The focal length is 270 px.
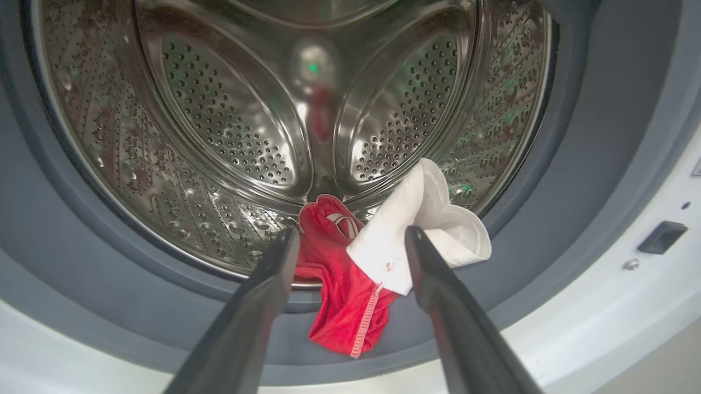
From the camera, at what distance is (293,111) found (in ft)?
1.514

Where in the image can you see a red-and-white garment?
(350, 307)

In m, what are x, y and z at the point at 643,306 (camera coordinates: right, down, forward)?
(0.213, 0.069, 0.187)

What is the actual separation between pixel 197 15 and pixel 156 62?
0.310 ft

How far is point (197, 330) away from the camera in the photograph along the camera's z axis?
19.4 cm

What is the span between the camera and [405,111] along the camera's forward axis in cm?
42.5

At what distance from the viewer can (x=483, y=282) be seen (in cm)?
19.9

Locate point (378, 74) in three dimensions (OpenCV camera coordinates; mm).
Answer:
(39, -219, 415)

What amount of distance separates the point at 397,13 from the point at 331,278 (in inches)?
14.17

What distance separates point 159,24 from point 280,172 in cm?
28.2

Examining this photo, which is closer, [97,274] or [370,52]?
[97,274]

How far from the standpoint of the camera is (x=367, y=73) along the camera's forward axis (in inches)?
16.42

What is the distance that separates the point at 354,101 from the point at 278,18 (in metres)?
0.162

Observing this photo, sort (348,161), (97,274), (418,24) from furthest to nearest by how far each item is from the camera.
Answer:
(348,161) > (418,24) > (97,274)

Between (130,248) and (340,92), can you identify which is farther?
(340,92)

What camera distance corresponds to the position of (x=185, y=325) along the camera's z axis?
0.621 feet

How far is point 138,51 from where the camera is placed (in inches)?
14.28

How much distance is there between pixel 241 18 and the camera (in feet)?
1.240
